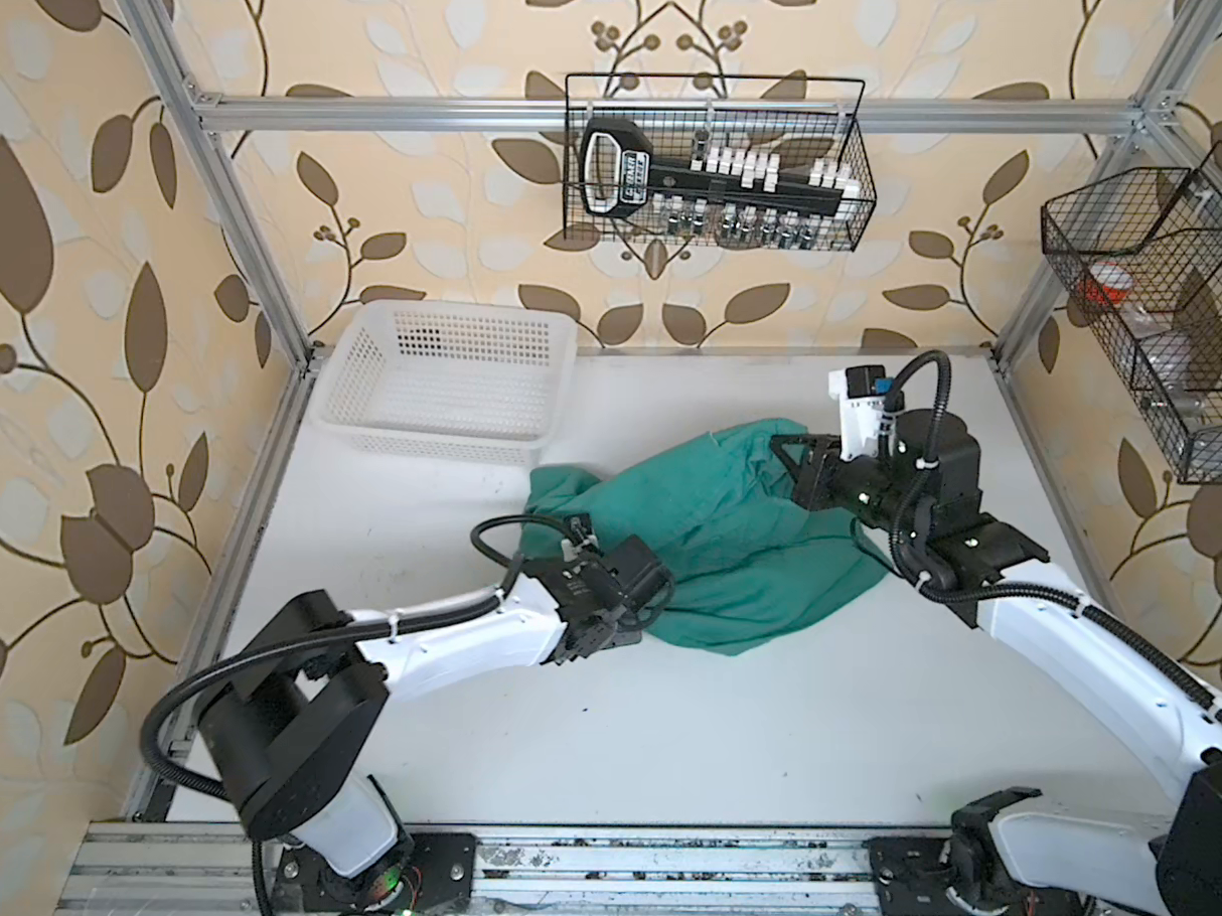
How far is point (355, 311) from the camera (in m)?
1.16
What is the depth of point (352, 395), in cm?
110.5
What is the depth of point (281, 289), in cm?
116.6
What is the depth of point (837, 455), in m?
0.71
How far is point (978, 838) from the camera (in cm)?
66.7
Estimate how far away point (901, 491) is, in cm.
64.3
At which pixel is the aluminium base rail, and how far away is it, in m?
(163, 901), 0.751 m
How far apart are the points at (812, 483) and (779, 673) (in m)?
0.31
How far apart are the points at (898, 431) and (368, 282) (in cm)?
84.6
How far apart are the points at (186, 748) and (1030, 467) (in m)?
1.17
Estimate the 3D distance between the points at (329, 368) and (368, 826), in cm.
66.0
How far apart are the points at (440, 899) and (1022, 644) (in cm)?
59.6
